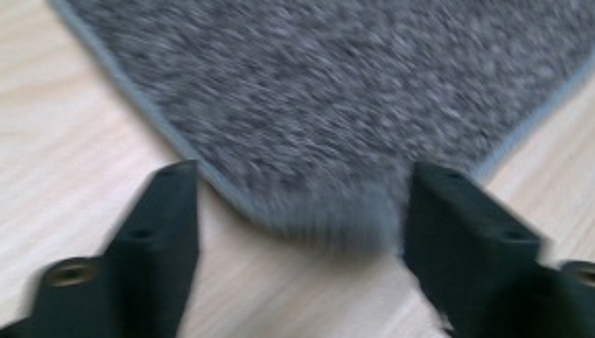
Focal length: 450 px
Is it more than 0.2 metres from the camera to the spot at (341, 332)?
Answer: No
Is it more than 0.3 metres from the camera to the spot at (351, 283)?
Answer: No
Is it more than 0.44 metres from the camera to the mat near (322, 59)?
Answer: No
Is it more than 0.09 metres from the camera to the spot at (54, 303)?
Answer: No
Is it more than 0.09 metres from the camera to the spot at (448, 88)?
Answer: Yes
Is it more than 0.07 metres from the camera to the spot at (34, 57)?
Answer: Yes
